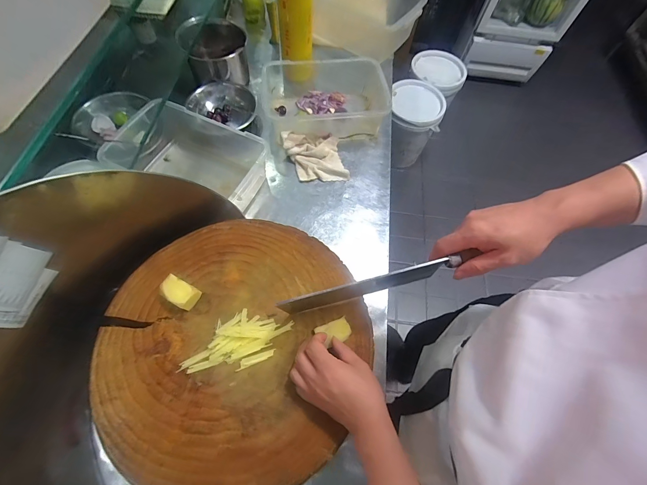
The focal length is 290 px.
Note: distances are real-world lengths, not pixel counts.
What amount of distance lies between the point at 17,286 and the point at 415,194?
1684 mm

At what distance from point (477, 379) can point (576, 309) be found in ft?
0.362

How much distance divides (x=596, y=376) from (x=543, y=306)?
0.212 feet

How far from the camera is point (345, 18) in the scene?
2.794 feet

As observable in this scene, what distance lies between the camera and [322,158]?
734 mm

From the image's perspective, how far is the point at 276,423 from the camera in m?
0.406

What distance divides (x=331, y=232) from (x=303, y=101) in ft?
1.364

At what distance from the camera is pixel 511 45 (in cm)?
177.4

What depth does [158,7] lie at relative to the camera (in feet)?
2.338

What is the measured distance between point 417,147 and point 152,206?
54.87 inches

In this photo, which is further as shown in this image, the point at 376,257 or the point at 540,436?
the point at 376,257

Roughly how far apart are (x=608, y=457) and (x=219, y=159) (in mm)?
789

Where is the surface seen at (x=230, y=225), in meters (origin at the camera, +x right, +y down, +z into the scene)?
(-0.168, -0.031, 0.528)

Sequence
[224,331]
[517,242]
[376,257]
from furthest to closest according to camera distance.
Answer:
[376,257] → [224,331] → [517,242]

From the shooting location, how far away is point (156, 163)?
0.709m

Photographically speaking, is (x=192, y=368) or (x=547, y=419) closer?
(x=547, y=419)

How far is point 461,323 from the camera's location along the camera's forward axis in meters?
0.512

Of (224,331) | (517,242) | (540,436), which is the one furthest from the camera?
(224,331)

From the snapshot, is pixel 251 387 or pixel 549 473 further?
pixel 251 387

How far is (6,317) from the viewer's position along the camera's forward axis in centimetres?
35.5

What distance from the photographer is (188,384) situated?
419 millimetres

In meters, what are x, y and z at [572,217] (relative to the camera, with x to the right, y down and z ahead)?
(0.278, -0.028, 0.325)

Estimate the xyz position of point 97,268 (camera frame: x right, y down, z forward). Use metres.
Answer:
(-0.401, 0.047, 0.519)
